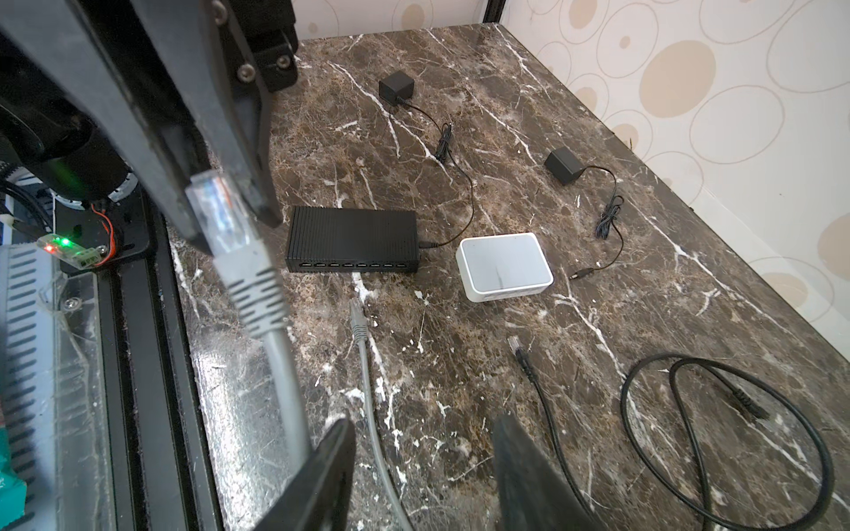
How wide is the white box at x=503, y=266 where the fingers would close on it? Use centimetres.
Probably around 7.4 centimetres.
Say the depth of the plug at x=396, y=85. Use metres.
The plug at x=396, y=85 sits about 0.473 metres away.
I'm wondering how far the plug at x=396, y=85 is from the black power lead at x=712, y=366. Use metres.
Straight line: 0.554 metres.
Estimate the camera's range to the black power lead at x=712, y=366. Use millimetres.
Roughly 353 millimetres from the viewpoint.
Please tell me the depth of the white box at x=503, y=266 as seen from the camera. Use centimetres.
I'd say 34.6 centimetres.
